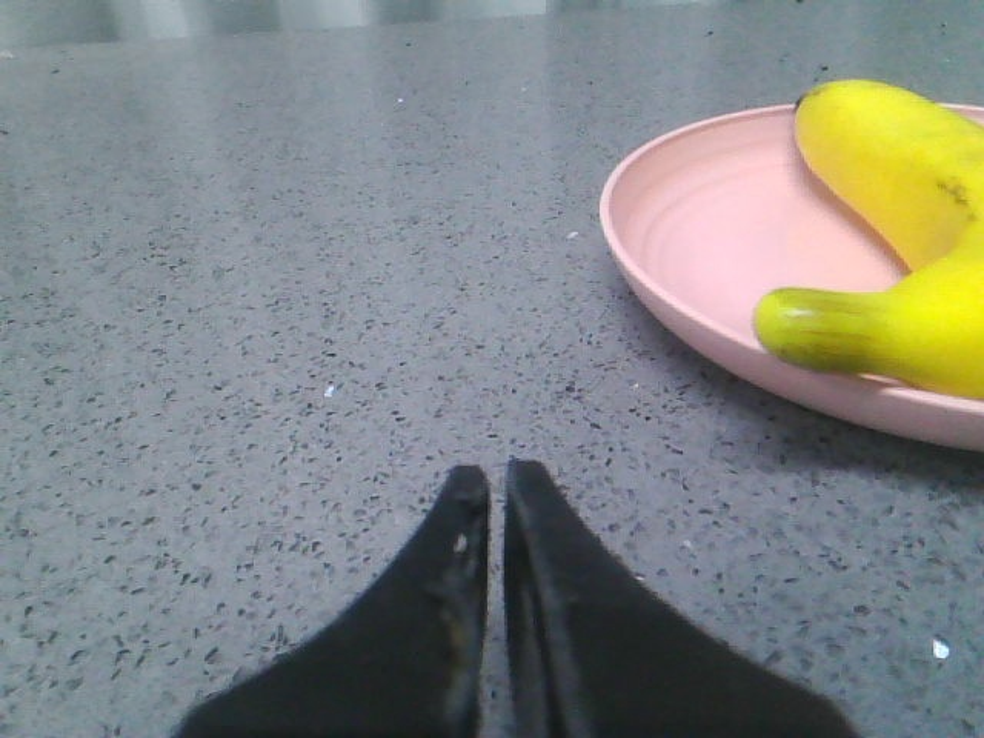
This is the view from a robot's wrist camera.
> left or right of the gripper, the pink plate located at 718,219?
Right.
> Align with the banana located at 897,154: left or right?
Going by the photo, right.
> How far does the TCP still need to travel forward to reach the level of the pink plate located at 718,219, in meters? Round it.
Something like 0.19 m.
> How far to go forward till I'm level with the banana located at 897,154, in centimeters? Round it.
Approximately 14 cm.
